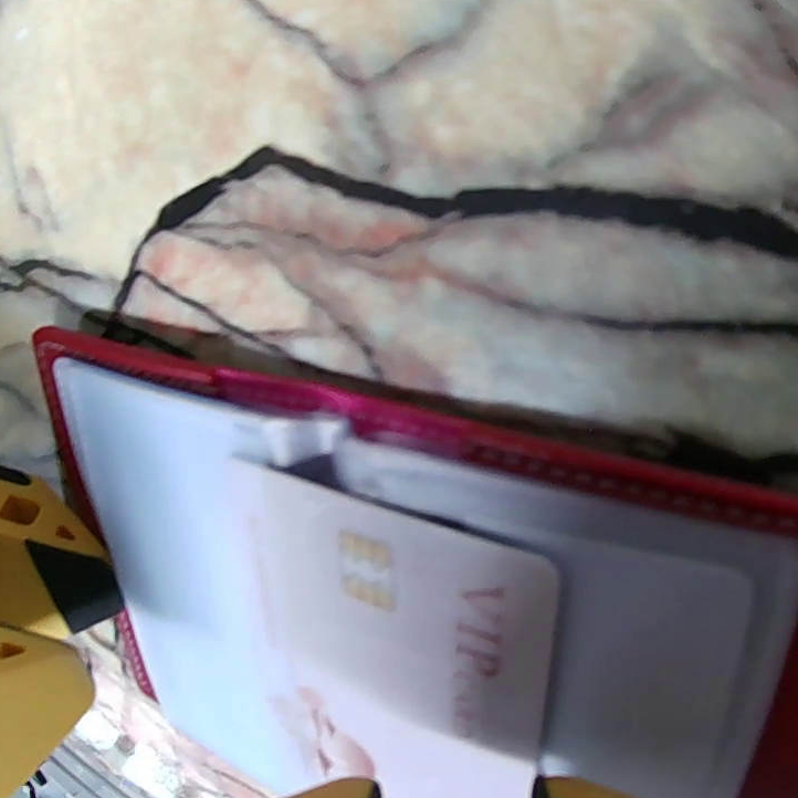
I need the distance from the fingertips to the pale credit card at (407, 632). No need to be exact. Use a full sentence.
=> The pale credit card at (407, 632) lies roughly 0.02 m from the fingertips.
